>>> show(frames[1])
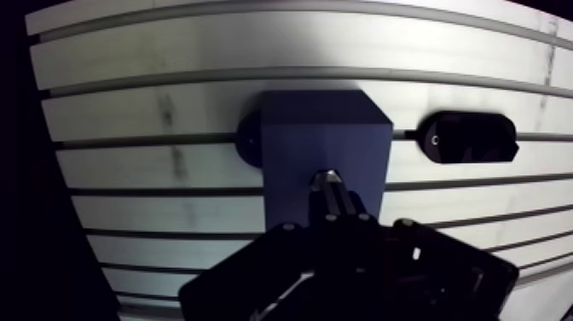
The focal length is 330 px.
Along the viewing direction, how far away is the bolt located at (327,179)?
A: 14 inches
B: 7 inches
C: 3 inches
B
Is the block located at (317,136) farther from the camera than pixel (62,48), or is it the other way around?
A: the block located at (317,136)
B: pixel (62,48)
B
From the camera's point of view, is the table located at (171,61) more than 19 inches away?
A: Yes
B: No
B
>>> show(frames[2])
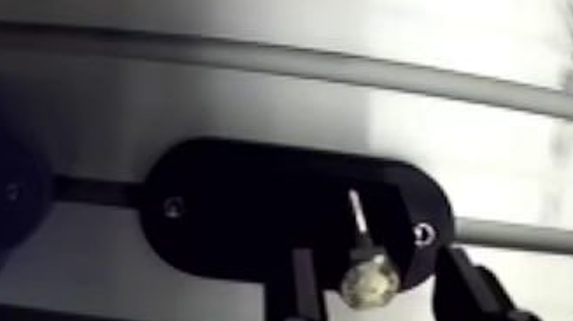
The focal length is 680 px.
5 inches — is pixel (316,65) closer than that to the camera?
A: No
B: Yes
A
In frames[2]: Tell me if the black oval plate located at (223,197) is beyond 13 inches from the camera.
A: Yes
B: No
B
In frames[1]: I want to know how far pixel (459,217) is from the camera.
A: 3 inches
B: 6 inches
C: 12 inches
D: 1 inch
C
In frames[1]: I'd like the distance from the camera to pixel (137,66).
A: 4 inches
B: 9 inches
B
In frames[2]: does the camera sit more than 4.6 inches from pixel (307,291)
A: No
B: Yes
B
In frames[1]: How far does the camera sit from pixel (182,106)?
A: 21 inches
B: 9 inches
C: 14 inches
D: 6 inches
B
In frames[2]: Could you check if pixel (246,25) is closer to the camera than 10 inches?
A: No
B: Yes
B
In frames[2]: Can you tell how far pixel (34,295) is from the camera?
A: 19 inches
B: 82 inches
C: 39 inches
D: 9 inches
D
